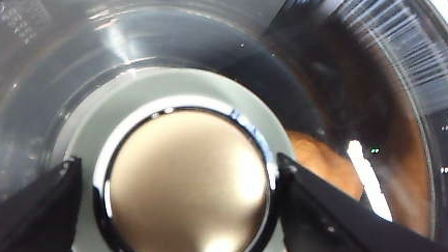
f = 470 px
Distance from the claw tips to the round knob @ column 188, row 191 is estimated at 1.9 centimetres.
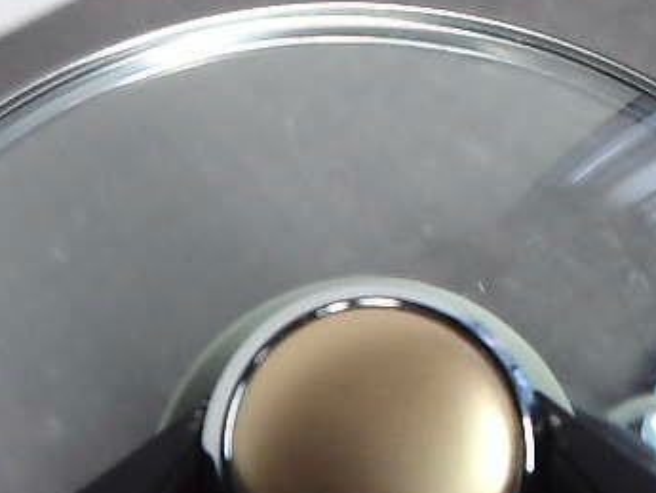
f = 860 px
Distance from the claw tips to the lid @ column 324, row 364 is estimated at 3.0 centimetres.
